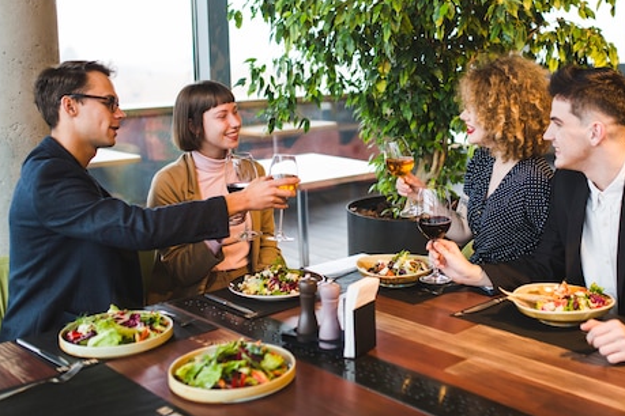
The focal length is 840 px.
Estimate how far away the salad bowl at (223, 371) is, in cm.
178.6
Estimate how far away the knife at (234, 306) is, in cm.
235.0
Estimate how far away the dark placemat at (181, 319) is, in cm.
220.5
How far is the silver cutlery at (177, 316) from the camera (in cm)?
224.8
